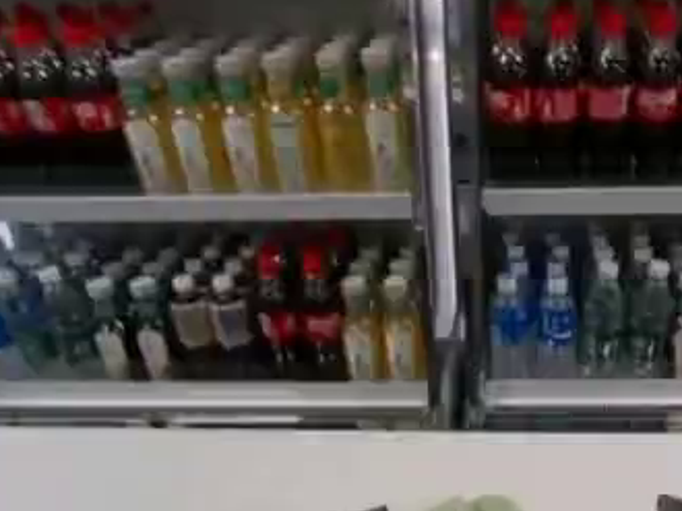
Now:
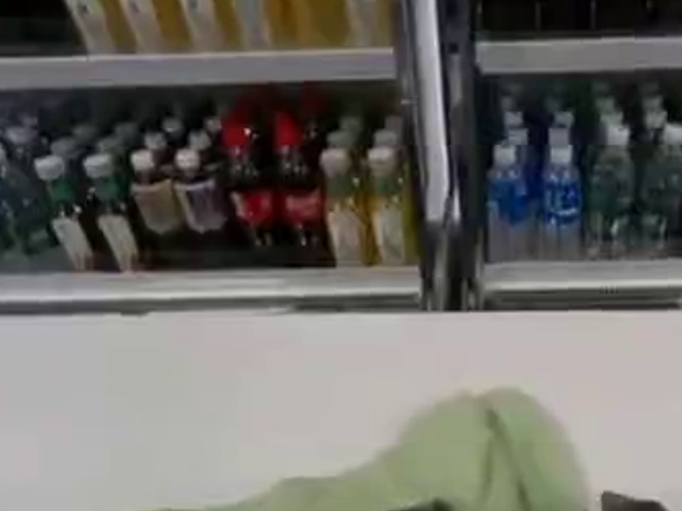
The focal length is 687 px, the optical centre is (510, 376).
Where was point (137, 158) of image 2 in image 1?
[177, 281]
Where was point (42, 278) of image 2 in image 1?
[80, 385]
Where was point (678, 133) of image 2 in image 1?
[663, 268]
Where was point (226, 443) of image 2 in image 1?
out of view
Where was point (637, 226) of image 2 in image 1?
[627, 348]
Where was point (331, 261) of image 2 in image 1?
[346, 376]
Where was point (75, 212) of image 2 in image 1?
[117, 327]
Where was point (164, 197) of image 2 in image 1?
[198, 315]
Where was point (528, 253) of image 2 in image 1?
[527, 371]
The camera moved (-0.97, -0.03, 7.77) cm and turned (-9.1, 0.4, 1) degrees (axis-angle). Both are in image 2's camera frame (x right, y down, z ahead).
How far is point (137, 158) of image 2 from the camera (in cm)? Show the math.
In image 1: (177, 281)
Lens distortion: small
Without the rotation = (177, 281) rotated by (9.1, -0.4, -1) degrees = (157, 172)
Shift in x = 157 − 137 = 20 px
Pixels from centre = 157 − 510 = -353 px
Depth = (focal length × move right − pixels from centre × move ahead) ÷ shift = (687 × (-0.97) − (-353) × 7.77) ÷ 20 = (-666.39 − (-2742.81)) ÷ 20 = 2076.42 ÷ 20 = 103.8 cm
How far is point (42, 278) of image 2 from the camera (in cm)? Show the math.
In image 1: (80, 385)
Lens distortion: too large to triangulate
Depth ≈ 105.8 cm
